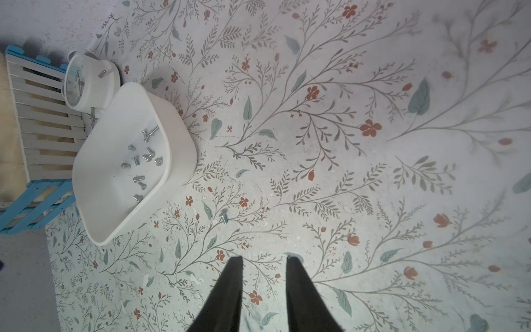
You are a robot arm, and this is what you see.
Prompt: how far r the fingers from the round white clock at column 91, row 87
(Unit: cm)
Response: Roughly 44.5 cm

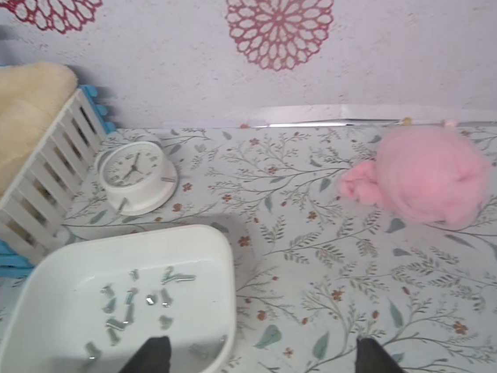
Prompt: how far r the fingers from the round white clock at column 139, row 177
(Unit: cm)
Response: Roughly 41.3 cm

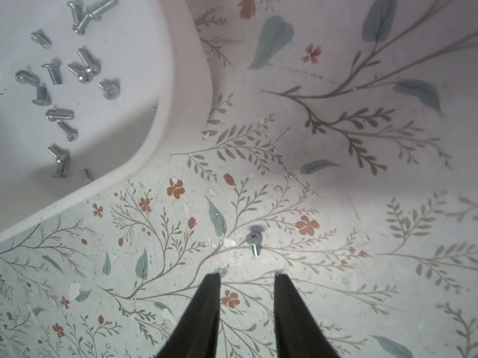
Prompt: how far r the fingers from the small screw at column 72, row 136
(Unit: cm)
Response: Roughly 19.9 cm

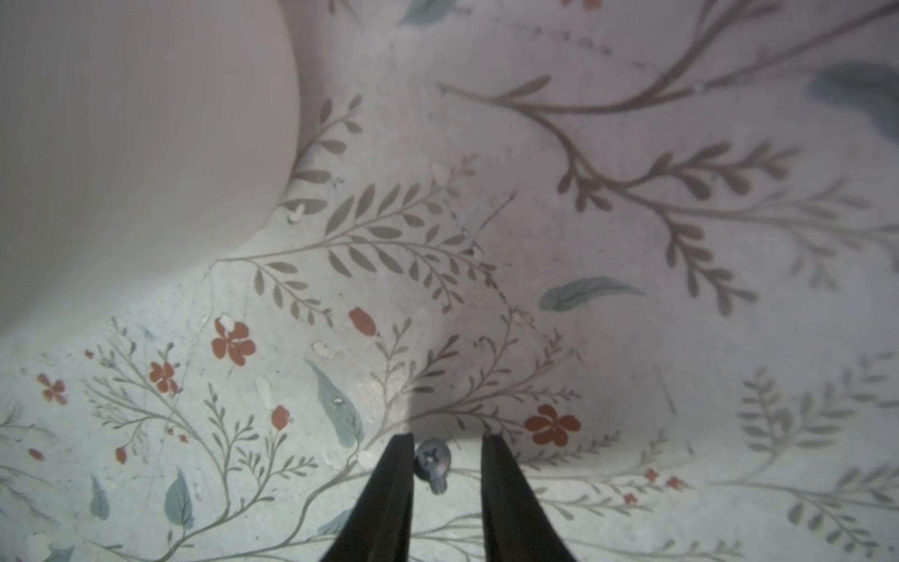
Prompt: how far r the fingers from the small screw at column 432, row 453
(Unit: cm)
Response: Roughly 0.7 cm

